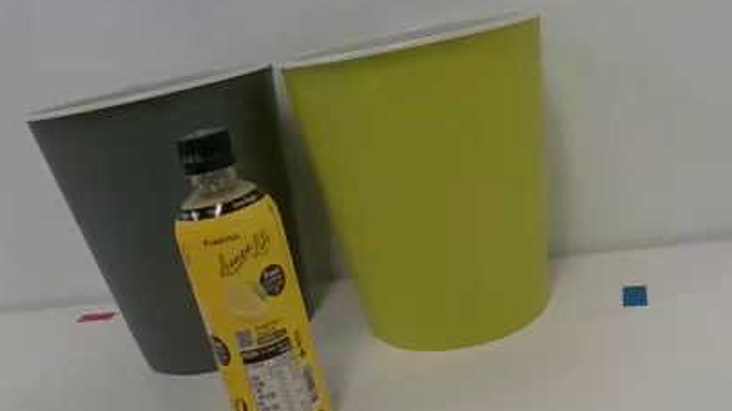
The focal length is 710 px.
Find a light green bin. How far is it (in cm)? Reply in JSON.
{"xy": [433, 174], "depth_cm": 49.0}
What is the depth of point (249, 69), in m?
0.541
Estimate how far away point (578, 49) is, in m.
0.612
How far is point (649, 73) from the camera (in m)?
0.610
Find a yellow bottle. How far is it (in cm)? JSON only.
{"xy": [240, 267], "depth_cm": 41.4}
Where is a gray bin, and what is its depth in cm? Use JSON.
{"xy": [122, 174], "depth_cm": 51.0}
